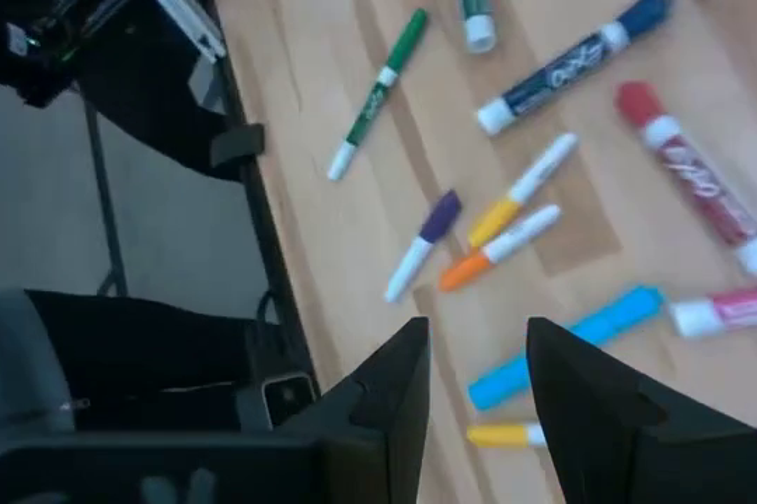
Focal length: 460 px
Input: In a swap of the pink marker at x=749, y=307 and the green-capped marker at x=412, y=32, is the pink marker at x=749, y=307's trip across the image toward the left or right?
Output: left
Input: If the camera photo were rotated 180 degrees, which side of the light-blue marker at x=634, y=308 would the purple-capped marker at x=443, y=214 appear on: right or left?
Output: right
Input: With only the camera's flash lighting them and equally reflective surfaces, which should I tell someone will look dimmer, the pink marker at x=749, y=307 or the green-capped marker at x=412, y=32?
Output: the green-capped marker
